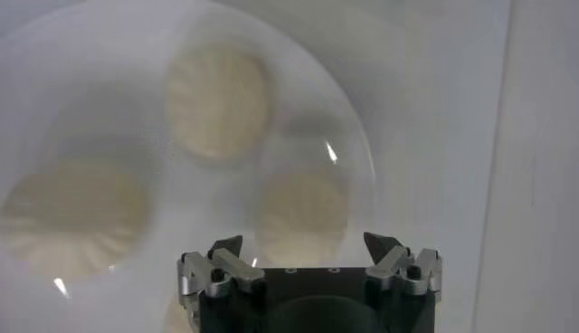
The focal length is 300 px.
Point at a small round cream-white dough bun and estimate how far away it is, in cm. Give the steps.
Position in the image: (218, 91)
Endpoints: (218, 46), (218, 159)
Size in pixels = 159 - 46 = 113 px
Real size ≈ 8.7 cm
Distance from the camera = focal length * real size / size in pixels = 300 * 8.7 / 113 = 23.1 cm
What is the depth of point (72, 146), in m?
0.206
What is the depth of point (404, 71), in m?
0.295
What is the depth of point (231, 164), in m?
0.243
